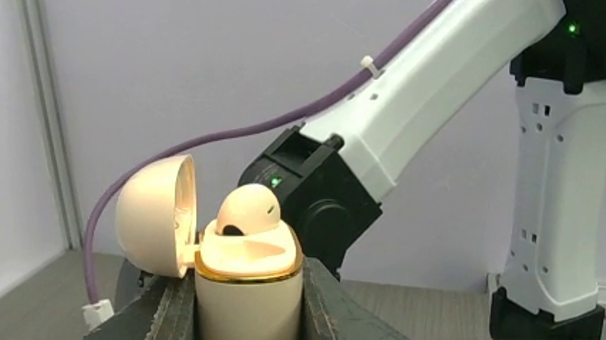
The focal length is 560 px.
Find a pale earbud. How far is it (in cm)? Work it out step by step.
Position in the image: (249, 211)
Opposite edges: (219, 209), (279, 209)
Size in the image = 279 - 219 = 60 px
Physical size ~ 1.4 cm
Depth = focal length * physical size / size in the image = 560 * 1.4 / 60 = 13.1 cm
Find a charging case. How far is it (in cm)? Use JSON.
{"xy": [246, 275], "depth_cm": 10.7}
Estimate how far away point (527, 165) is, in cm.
43.8
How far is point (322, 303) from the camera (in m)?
0.105
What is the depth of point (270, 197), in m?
0.132
